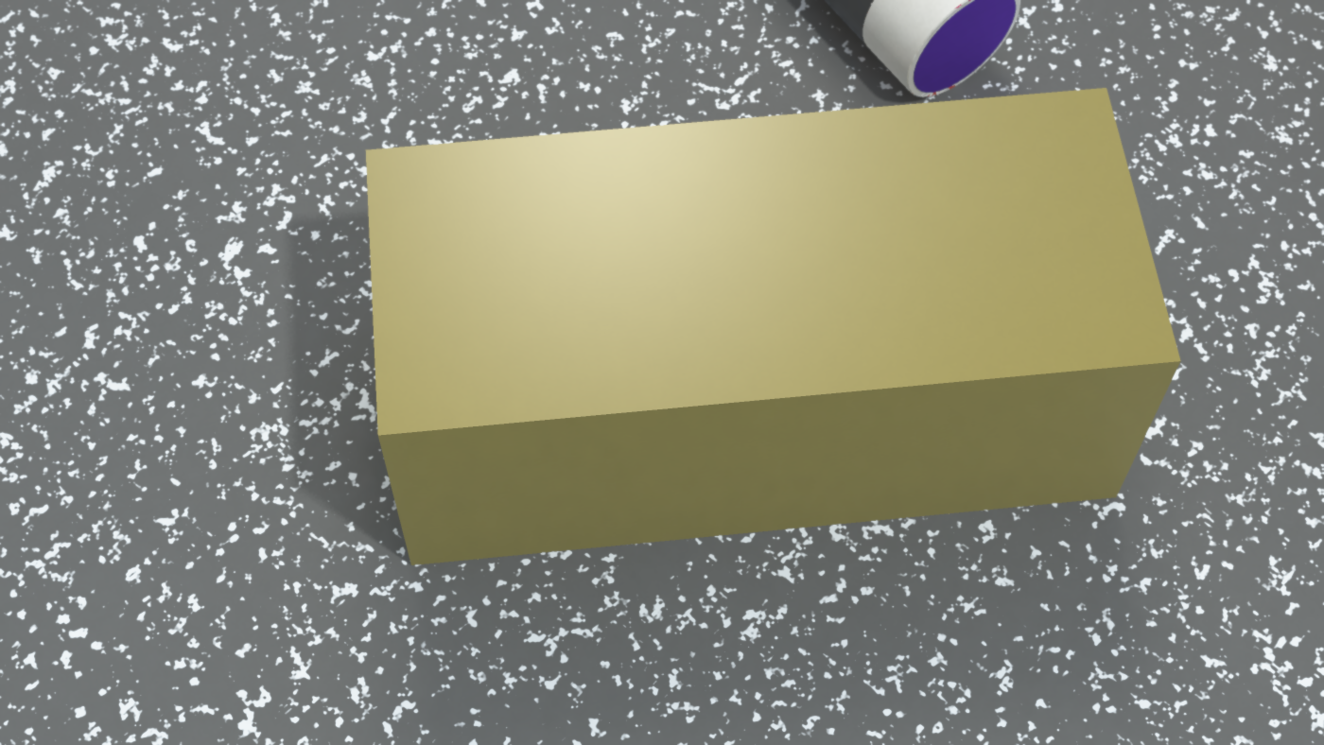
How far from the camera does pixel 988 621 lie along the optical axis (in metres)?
0.317

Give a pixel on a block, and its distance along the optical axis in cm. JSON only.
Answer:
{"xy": [760, 323], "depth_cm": 29.1}

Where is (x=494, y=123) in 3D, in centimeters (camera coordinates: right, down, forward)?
(-3.1, -4.6, 36.5)

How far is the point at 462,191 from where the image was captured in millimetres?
302

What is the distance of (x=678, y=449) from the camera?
0.296 metres

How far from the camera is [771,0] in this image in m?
0.380

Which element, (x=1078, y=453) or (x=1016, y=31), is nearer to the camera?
(x=1078, y=453)

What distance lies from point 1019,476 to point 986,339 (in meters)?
0.036

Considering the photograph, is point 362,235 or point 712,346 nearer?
point 712,346

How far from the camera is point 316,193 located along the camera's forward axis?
35.7 cm

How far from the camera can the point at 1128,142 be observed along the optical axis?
0.364 metres

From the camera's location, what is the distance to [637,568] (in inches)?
12.66

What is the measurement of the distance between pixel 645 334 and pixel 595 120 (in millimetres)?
86

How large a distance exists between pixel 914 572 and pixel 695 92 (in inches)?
4.05

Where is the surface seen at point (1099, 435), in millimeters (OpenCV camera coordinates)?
(68, 10, 307)

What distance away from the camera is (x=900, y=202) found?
0.990 ft

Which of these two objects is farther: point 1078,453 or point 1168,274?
point 1168,274

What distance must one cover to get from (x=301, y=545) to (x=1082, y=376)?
128 mm
